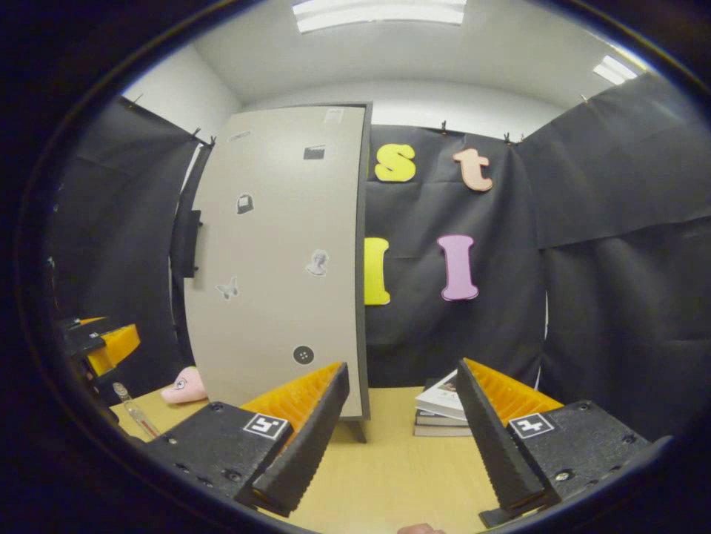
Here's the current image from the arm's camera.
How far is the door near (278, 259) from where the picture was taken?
Around 42.3 centimetres.
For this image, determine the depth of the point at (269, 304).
41.2 centimetres or so.
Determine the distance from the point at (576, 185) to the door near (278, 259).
They're about 100.4 centimetres apart.
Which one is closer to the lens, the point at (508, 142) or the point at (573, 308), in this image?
The closer one is the point at (573, 308).
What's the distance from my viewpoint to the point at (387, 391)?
I'd estimate 73.8 centimetres.
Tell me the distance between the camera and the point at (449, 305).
The camera is 83.7 centimetres from the point at (449, 305).
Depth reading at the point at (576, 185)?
53.5 centimetres.
